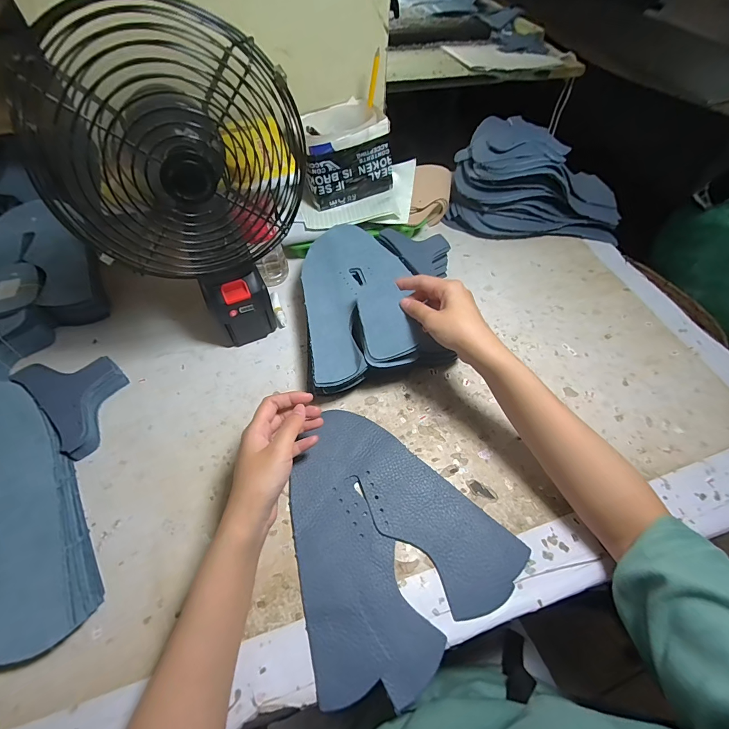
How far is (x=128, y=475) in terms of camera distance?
1.308ft

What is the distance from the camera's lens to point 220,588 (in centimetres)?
26.7

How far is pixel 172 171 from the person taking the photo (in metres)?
0.28

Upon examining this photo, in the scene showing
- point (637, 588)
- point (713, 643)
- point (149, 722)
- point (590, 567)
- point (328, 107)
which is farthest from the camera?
point (328, 107)

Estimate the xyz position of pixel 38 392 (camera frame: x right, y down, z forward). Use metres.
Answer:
(-0.384, 0.033, 0.420)

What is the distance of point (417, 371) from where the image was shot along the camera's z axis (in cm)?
47.8

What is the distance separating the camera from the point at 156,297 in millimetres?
528

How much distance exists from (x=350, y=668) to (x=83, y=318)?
529 mm

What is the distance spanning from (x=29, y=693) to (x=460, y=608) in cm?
37.6

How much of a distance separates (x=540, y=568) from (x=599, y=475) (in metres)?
0.11

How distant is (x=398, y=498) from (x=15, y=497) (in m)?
0.39

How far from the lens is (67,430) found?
1.313 ft

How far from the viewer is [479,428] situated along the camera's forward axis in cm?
44.1

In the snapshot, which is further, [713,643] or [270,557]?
[270,557]

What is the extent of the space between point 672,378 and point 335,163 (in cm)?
54.9

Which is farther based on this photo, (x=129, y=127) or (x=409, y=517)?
(x=409, y=517)

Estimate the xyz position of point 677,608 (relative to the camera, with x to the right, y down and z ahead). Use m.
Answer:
(0.222, 0.173, 0.253)

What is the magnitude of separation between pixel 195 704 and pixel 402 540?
20.5cm

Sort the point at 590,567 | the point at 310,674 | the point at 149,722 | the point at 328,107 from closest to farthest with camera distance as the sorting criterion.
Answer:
the point at 149,722
the point at 310,674
the point at 590,567
the point at 328,107

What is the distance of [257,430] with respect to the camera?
0.33 m

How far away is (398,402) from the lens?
45.8 cm

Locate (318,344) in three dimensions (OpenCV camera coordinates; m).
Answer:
(-0.056, -0.024, 0.436)
